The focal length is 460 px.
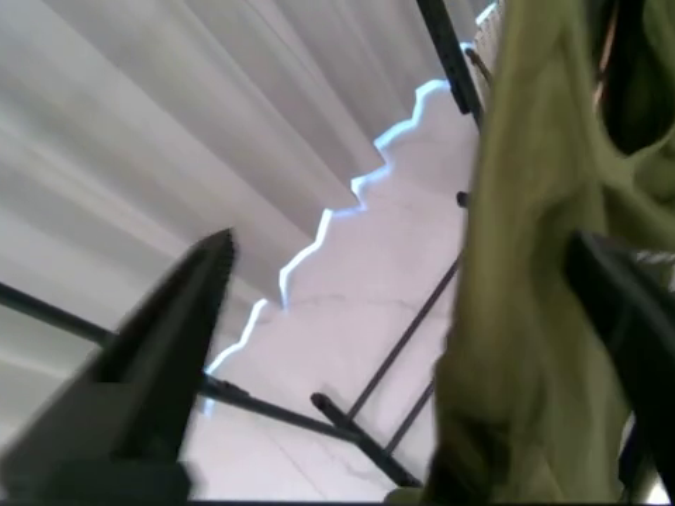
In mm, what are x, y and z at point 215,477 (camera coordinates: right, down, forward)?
(-347, 644, 1320)

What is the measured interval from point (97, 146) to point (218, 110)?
304 millimetres

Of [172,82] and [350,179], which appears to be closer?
[172,82]

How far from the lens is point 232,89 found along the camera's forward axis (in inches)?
47.09

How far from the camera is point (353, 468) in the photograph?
1.13 metres

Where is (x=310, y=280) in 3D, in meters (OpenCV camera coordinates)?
(-0.088, 0.091, 1.515)

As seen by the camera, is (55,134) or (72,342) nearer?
(55,134)

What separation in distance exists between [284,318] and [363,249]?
33.8cm

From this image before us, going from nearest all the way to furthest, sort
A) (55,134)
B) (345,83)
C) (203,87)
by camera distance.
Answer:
(55,134) < (203,87) < (345,83)

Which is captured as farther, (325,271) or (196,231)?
(325,271)

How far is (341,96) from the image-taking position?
140.9 cm

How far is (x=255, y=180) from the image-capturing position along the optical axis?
1.35 meters

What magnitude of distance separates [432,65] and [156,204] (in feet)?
3.53

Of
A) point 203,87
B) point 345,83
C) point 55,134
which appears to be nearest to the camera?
point 55,134

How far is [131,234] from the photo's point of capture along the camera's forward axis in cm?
119.0

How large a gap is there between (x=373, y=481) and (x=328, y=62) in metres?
1.15

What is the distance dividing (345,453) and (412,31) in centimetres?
131.9

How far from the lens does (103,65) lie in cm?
100.3

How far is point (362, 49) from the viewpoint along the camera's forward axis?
1407 millimetres

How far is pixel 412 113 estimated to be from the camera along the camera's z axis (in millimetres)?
1652

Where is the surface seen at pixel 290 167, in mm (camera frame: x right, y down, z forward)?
(-142, -262, 1418)

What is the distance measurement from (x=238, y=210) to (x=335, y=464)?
75.2 cm

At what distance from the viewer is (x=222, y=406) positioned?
143.1 centimetres
